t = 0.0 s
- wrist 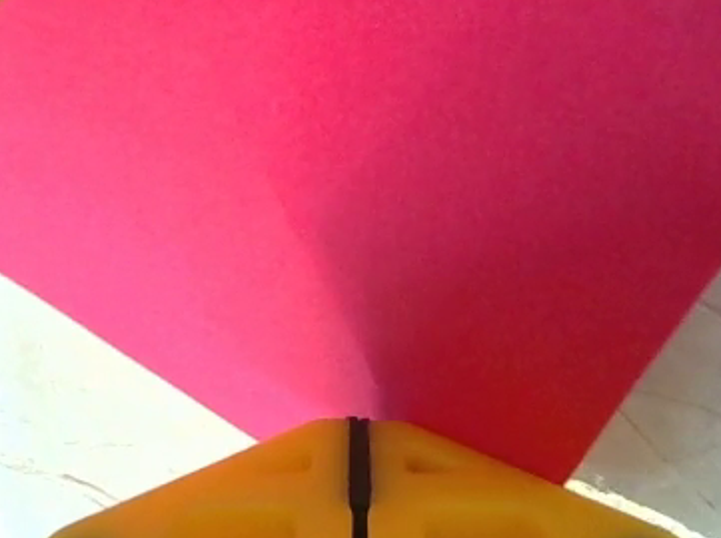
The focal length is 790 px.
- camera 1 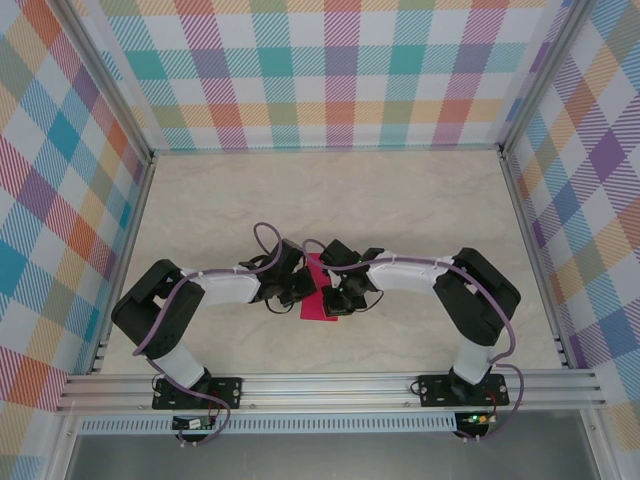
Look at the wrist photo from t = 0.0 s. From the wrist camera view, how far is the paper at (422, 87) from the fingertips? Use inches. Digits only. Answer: 1.8
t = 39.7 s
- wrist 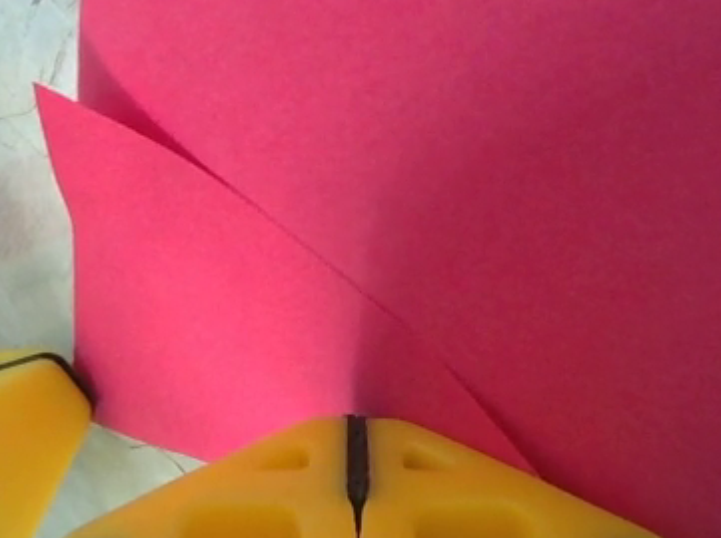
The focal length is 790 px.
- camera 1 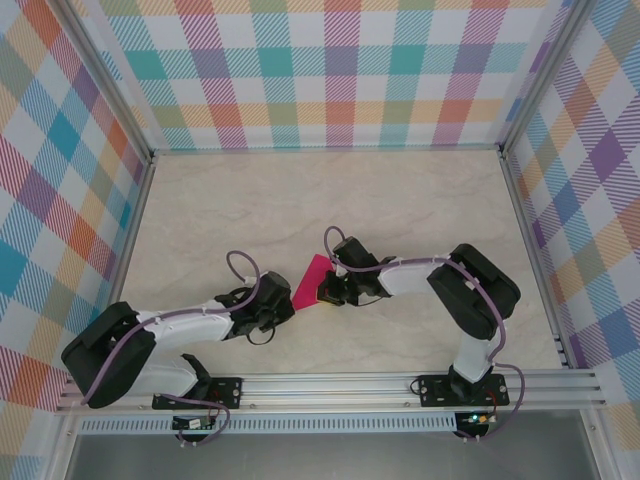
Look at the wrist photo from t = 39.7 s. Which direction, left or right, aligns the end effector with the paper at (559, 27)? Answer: right
